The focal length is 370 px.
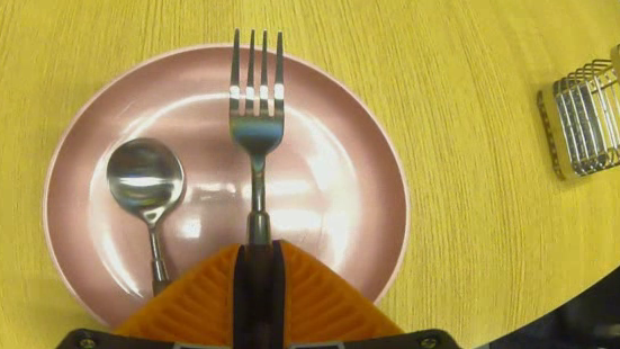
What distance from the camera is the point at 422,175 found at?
0.802 feet

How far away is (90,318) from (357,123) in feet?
0.689

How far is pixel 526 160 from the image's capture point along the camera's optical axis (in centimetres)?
27.3

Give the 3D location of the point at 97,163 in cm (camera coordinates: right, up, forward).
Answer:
(-11.7, 0.2, 18.2)

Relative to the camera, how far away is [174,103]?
0.662 ft

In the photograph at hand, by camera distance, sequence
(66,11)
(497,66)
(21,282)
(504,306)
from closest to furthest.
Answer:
(21,282) < (66,11) < (504,306) < (497,66)

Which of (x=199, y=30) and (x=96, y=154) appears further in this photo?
(x=199, y=30)

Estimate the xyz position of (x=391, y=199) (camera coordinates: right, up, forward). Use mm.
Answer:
(48, -18, 215)

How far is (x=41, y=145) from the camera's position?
7.25 inches

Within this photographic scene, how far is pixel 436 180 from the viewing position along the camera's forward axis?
246 millimetres

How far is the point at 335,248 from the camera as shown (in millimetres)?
216

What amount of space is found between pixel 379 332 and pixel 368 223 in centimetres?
12.6

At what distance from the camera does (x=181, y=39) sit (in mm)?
218

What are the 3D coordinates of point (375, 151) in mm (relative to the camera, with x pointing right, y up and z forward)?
(39, 15, 217)

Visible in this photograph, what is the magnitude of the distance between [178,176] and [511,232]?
0.243 m

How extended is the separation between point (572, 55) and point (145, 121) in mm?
435

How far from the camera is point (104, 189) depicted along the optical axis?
185 millimetres

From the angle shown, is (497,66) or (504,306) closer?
(504,306)

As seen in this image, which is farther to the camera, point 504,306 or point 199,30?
point 504,306

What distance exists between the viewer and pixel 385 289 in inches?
7.83

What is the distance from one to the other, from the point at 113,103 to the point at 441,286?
247mm

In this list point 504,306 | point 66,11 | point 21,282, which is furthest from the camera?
point 504,306

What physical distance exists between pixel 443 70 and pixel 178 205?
0.729 feet
